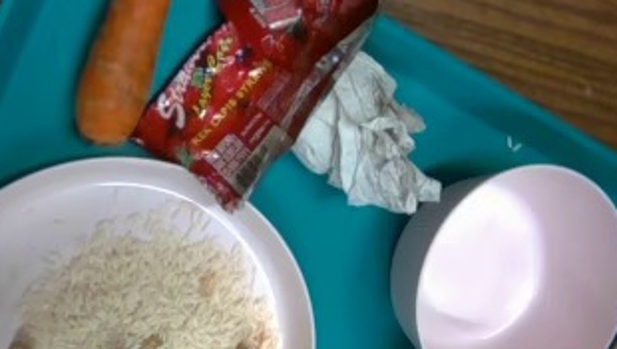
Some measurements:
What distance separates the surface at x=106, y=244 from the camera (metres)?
approximately 0.28 m
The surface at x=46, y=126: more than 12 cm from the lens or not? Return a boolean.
true
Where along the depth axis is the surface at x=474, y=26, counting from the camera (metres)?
approximately 0.35 m
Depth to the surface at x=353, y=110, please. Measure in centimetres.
approximately 29 cm
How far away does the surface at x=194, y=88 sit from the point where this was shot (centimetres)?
approximately 28 cm
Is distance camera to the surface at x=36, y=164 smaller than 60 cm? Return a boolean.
true
